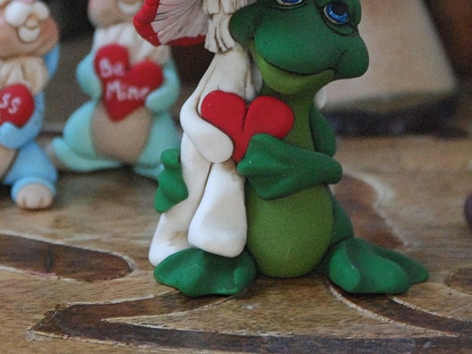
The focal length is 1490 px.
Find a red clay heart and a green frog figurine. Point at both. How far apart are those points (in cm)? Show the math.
Red clay heart: pixel (246, 117), depth ≈ 32.2 cm
Green frog figurine: pixel (289, 151), depth ≈ 32.0 cm
Gap in the image plane ≈ 1.2 cm
Depth gap = 32.2 - 32.0 = 0.2 cm
Distance = √(gap in the image plane² + depth gap²) = √(1.2² + 0.2²) = 1.2 cm
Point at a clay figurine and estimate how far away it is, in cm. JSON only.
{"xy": [257, 108], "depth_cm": 32.2}
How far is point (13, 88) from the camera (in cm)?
37.8
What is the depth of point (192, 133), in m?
0.321
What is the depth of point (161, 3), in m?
0.319
